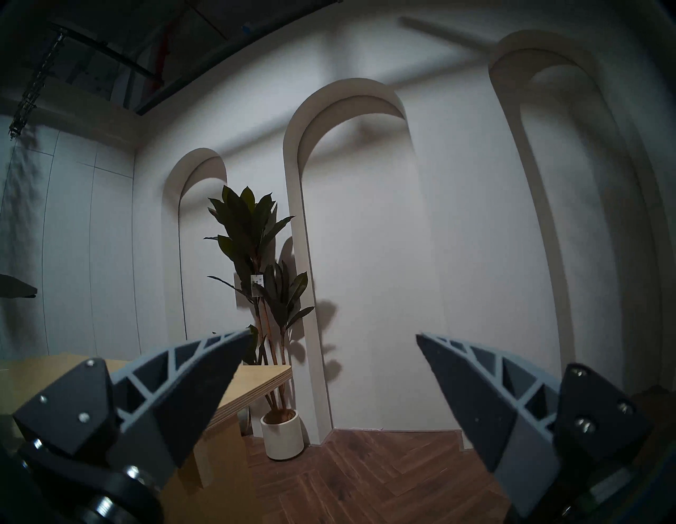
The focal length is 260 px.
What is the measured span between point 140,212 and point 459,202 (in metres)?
2.615

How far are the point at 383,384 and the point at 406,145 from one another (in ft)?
4.796

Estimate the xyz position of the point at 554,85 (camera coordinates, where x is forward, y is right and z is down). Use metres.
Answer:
(1.222, 1.349, -1.081)

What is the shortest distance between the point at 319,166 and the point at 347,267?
73.7cm

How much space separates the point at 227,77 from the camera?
195.1 centimetres

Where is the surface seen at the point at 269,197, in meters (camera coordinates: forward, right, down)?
(1.381, -0.353, -0.346)

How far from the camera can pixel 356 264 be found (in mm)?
1619

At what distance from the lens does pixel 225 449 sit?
1.185 ft

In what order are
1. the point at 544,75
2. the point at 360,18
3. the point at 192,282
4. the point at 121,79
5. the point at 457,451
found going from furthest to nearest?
the point at 121,79, the point at 192,282, the point at 360,18, the point at 544,75, the point at 457,451

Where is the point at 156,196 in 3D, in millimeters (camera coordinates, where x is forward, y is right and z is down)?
(2128, -1577, -577)

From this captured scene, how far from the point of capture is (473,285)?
1.189 meters

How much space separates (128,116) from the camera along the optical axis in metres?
2.233

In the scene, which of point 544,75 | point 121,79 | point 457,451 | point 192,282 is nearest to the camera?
point 457,451

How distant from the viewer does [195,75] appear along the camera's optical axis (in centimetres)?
217.9

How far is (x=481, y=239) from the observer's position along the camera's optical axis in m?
1.189

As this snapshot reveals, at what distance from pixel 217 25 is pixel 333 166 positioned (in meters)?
2.808

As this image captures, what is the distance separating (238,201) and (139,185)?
5.549 ft

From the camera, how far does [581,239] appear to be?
3.788ft

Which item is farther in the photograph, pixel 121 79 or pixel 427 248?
pixel 121 79

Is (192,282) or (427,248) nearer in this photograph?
(427,248)

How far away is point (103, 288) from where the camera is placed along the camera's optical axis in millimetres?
1884

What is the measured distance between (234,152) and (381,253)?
129.8 centimetres

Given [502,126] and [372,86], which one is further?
[372,86]
